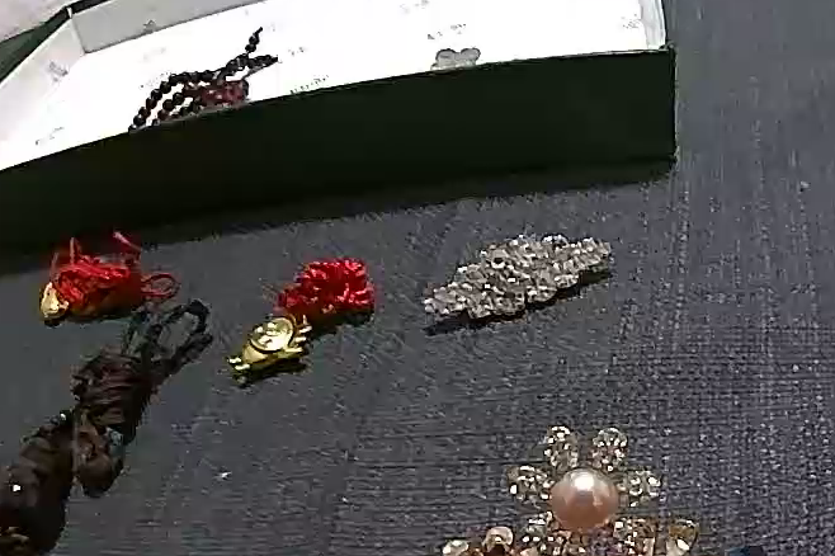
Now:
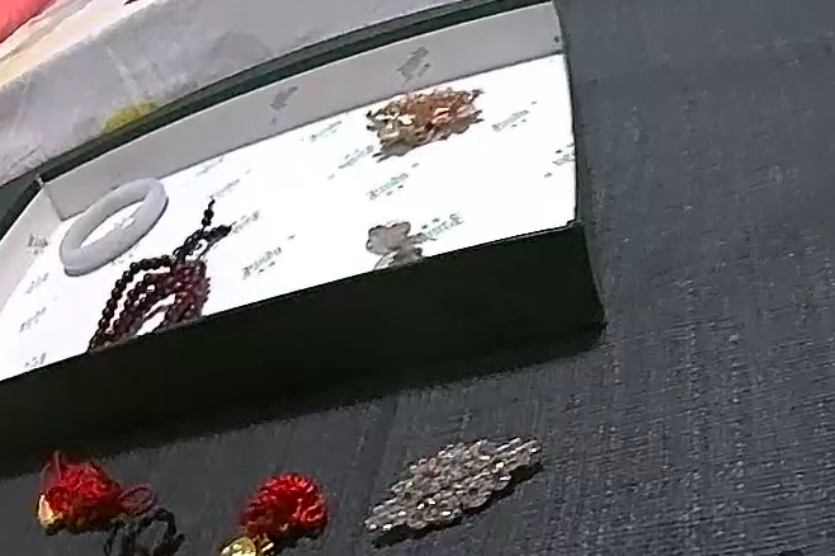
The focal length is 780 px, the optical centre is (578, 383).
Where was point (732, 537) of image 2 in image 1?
[807, 349]
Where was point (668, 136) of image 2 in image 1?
[732, 20]
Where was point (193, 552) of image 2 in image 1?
[221, 344]
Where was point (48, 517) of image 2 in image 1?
[53, 306]
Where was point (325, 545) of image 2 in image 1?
[370, 331]
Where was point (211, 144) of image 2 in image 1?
out of view
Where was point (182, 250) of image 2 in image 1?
[223, 70]
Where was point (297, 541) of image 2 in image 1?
[338, 327]
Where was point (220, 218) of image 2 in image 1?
[265, 48]
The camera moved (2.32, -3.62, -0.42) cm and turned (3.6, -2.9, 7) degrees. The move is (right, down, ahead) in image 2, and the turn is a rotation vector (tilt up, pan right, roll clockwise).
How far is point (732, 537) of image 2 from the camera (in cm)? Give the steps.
In image 1: (807, 349)
Lens distortion: small
Corrected for the turn = (807, 349) rotated by (-3.6, 2.9, -7) degrees = (847, 367)
Disparity in y = 367 - 537 = -170 px
Pixels from centre = 367 - 383 = -16 px
Depth = (focal length * move down - pixels from centre * move ahead) / disparity = (780 * (-3.62) - (-16) * (-0.42)) / (-170) = (-2823.6 - 6.72) / (-170) = -2830.32 / (-170) = 16.6 cm
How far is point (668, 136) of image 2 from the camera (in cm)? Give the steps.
In image 1: (732, 20)
Lens distortion: too large to triangulate
Depth ≈ 28.5 cm
